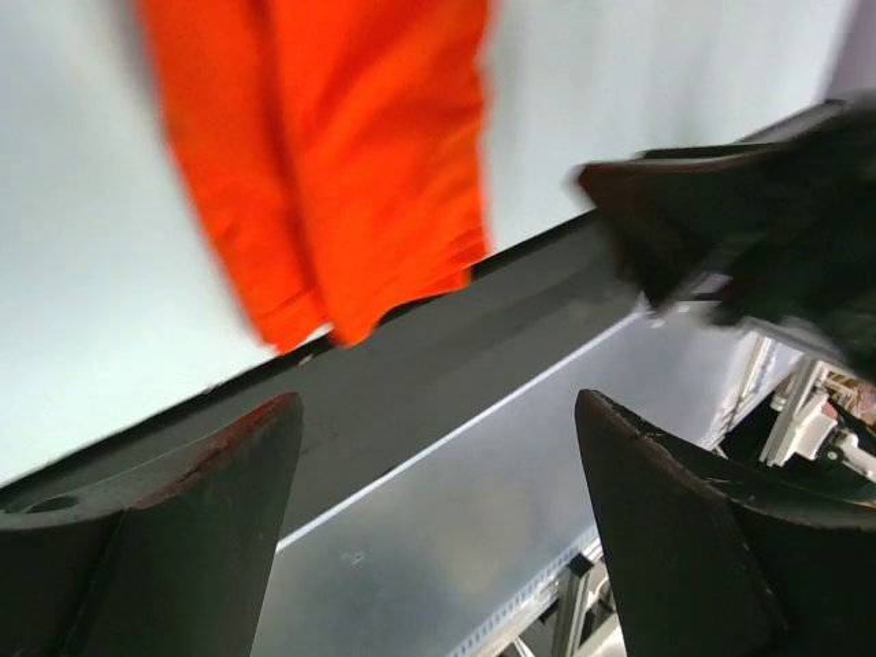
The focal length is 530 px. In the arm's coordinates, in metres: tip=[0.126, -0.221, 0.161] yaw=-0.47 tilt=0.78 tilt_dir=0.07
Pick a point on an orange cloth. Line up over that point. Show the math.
Orange cloth: at (326, 119)
Spot straight below the gripper: (248, 262)
Offset right in the image: about 0.040 m
Offset up in the image: about 0.055 m
Image right, in the arm's axes = (cos(yaw), sin(yaw)) = (cos(-0.47), sin(-0.47)) = (0.892, -0.453)
Image up, in the arm's axes = (-sin(yaw), cos(yaw)) = (0.453, 0.892)
Move = offset right * image right + offset up * image up = 0.040 * (0.892, -0.453) + 0.055 * (0.453, 0.892) = (0.061, 0.031) m
Goal = tip + move = (0.126, -0.221) + (0.061, 0.031) = (0.187, -0.190) m
Length of the move = sqrt(0.061^2 + 0.031^2) = 0.068 m
Lined up before the move (within 0.02 m)? 0.068 >= 0.02, so no
